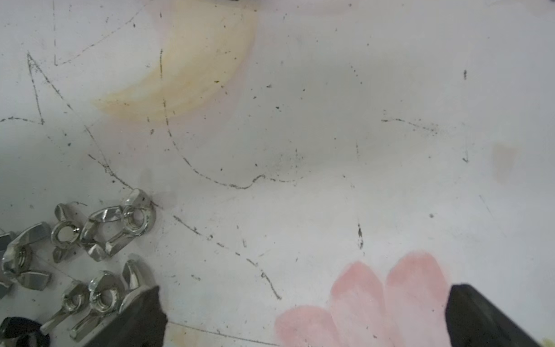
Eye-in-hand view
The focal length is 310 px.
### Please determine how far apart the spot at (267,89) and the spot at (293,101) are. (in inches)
0.7 inches

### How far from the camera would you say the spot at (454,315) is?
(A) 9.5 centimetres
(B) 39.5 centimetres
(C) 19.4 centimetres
A

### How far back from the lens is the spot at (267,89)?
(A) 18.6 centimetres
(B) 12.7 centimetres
A

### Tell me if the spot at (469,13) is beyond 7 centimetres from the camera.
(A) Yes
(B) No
A

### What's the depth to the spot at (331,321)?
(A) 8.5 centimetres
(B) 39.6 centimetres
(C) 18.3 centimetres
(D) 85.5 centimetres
C

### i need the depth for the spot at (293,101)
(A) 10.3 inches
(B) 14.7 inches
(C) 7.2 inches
C

